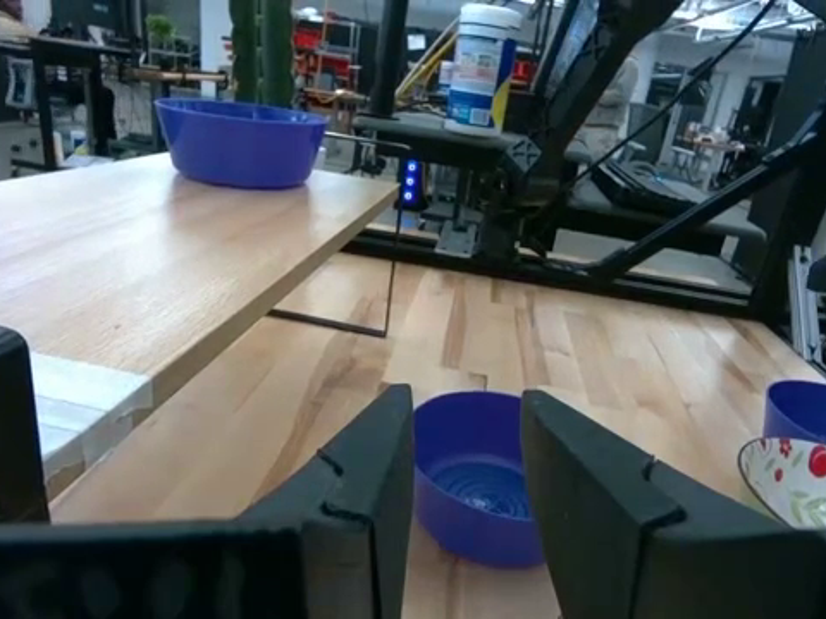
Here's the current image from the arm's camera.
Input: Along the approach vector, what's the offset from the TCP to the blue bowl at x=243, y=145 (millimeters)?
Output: 306 millimeters.
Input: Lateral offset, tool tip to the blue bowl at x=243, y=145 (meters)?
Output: About 0.136 meters to the left, I think.
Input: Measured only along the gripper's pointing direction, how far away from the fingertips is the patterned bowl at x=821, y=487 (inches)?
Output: About 7.0 inches.
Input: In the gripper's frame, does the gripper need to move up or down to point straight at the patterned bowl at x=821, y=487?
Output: Go down.
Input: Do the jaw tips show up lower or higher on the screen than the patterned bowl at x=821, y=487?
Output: The jaw tips are higher in the frame.
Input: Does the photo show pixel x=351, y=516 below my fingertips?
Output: Yes.
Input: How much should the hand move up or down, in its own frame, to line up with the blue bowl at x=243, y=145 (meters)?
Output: Shift 0.035 meters up.
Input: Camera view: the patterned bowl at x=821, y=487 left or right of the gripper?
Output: Looks like right.
